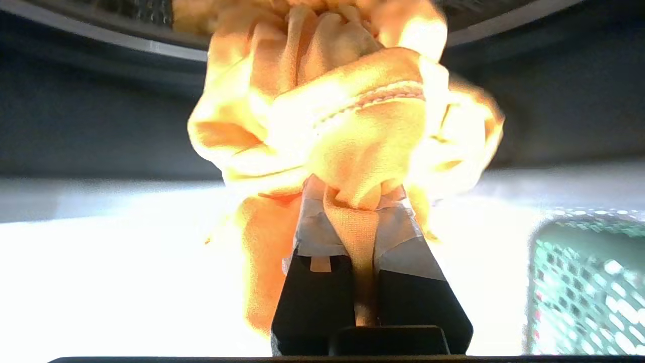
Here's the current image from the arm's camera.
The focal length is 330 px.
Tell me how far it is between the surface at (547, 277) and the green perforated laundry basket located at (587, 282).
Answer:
Around 5.9 cm.
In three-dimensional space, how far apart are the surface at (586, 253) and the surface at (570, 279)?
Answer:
Around 5.4 cm.
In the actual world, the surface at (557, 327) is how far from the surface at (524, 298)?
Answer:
Around 6.6 cm.
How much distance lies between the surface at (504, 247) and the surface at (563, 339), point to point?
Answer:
Around 18.2 cm.
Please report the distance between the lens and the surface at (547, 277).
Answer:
Around 57.7 cm.
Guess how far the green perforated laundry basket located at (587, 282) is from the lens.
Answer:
Around 52.8 cm.
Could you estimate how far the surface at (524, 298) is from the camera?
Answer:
Around 59.2 cm.
